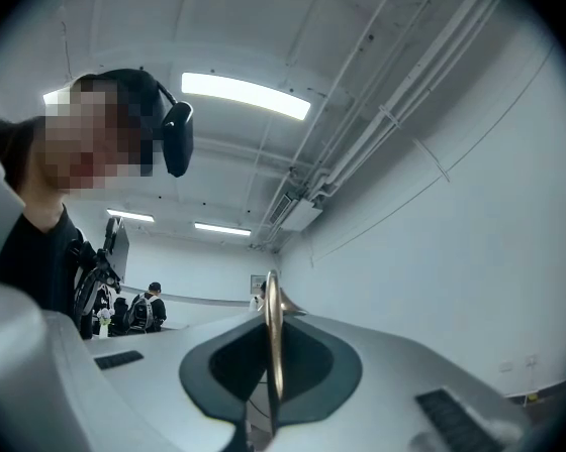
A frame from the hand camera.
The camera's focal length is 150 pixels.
Going by depth from the camera, is the surface at (201, 128) the nearer one relative to the surface at (167, 269)?
A) No
B) Yes
Answer:
B)
Estimate depth: the surface at (260, 256).
A) 194 cm
B) 426 cm
Answer:
B)
how far the surface at (296, 184) from the surface at (201, 128)
A) 89 cm
B) 319 cm
C) 606 cm
D) 168 cm
Answer:
D)
What's farther from the viewpoint: the surface at (153, 260) or the surface at (336, 151)?
A) the surface at (336, 151)
B) the surface at (153, 260)
Answer:
B)
